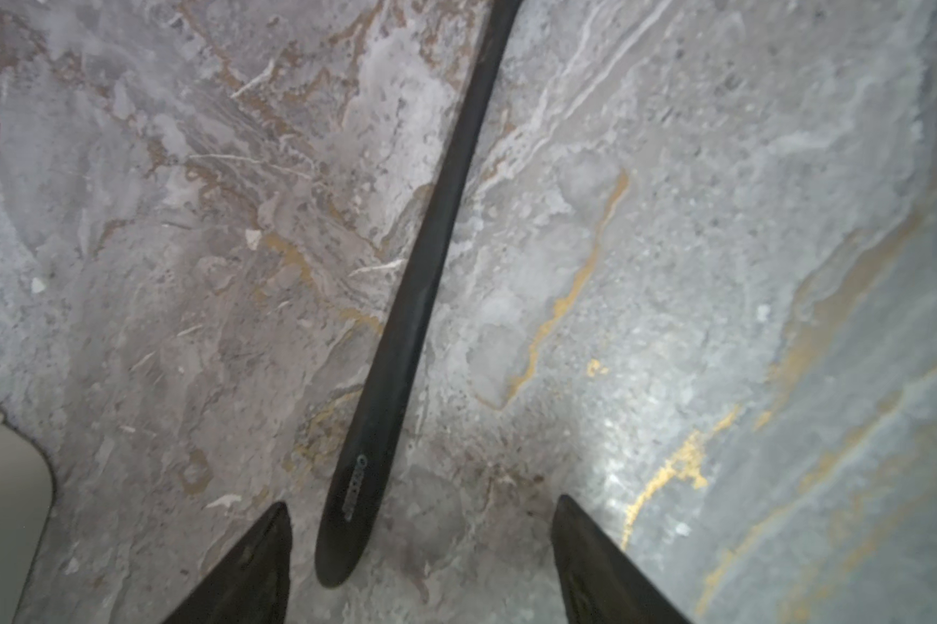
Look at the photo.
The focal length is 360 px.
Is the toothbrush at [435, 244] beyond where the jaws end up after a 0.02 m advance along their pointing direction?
Yes

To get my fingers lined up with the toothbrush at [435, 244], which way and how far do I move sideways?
Right by 0.004 m

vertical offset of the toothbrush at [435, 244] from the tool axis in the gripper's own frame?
Up by 0.057 m

